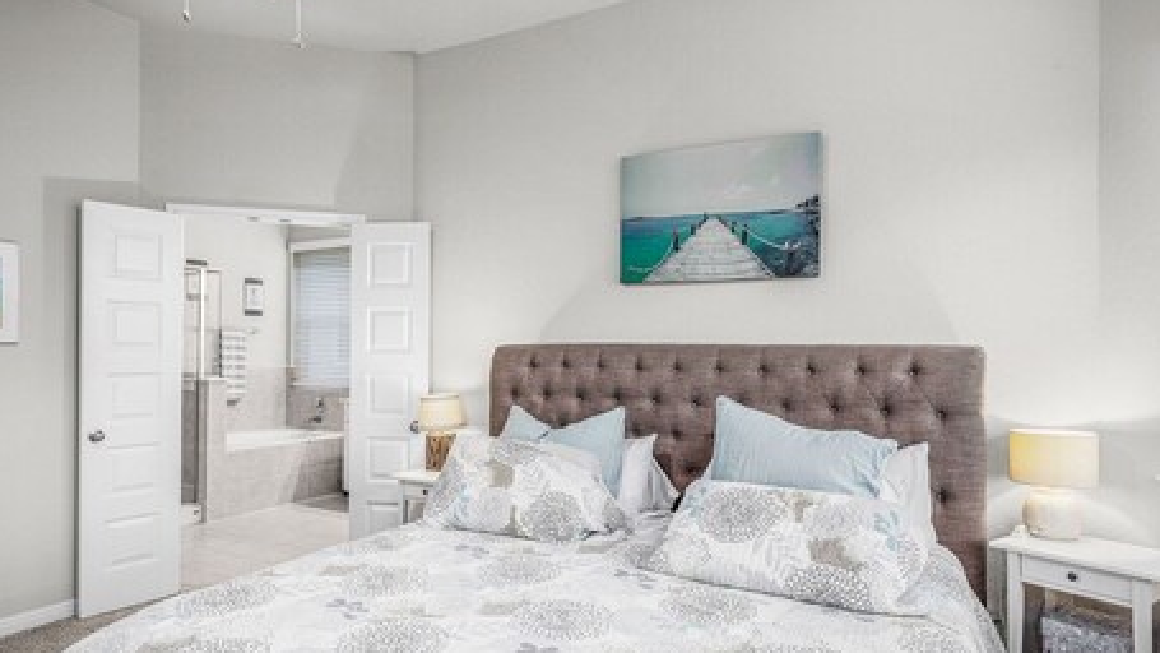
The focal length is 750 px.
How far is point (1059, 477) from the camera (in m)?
2.50
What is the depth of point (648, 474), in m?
3.05
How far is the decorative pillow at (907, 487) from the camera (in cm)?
262.3
